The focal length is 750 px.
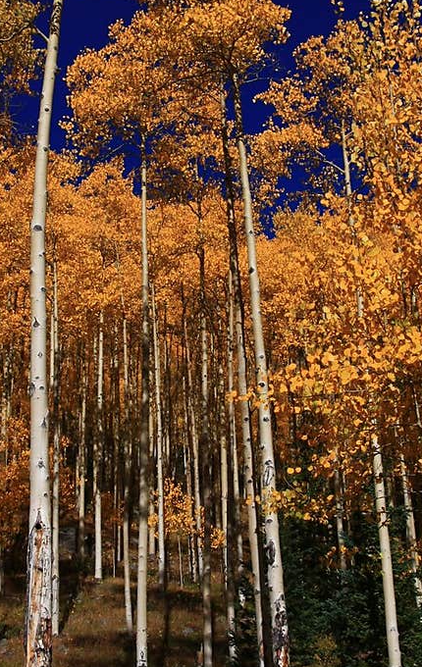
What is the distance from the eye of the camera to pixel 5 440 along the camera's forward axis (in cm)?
2605

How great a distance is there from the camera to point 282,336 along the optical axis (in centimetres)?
2616

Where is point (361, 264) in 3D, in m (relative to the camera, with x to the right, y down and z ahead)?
(1.60, -0.75, 8.05)

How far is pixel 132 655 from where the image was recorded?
837 inches

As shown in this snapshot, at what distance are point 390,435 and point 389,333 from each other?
1303 mm

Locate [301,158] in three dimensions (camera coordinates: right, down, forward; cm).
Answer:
(194, -376, 1591)

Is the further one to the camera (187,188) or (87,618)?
(87,618)

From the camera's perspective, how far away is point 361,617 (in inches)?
611

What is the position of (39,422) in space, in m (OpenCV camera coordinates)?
(-2.18, 1.11, 9.61)

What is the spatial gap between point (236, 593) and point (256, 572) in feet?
20.2

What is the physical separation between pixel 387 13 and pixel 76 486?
83.5 feet

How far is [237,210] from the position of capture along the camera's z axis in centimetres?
1798

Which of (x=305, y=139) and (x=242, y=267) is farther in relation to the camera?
(x=242, y=267)

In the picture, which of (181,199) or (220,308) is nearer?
(181,199)

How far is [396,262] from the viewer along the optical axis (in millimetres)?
8340

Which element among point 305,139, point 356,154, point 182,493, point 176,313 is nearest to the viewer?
point 356,154

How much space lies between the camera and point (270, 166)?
15.6 m

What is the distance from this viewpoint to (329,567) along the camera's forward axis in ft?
68.5

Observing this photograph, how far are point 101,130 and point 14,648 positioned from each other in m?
14.3

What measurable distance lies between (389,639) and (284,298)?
1087cm

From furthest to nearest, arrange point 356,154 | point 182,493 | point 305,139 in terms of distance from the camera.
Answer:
point 182,493 → point 305,139 → point 356,154

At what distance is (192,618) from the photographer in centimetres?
2510

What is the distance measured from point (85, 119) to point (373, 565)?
36.9ft
